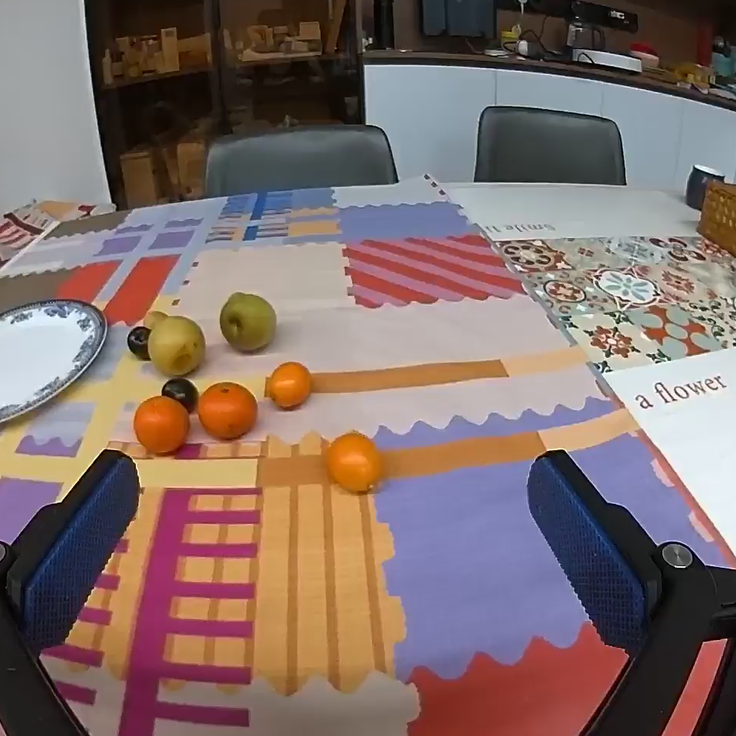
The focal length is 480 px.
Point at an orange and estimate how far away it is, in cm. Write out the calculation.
Location: (226, 406)
Endpoints: (197, 411), (256, 411)
Apparent size = 256 − 197 = 59 px
Actual size ≈ 4.1 cm
Depth = focal length × actual size / apparent size = 480 × 4.1 / 59 = 33.4 cm
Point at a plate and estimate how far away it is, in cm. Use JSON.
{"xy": [21, 357], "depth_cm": 40.3}
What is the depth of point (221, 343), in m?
0.421
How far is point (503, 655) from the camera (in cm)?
17.4
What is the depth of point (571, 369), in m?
0.360
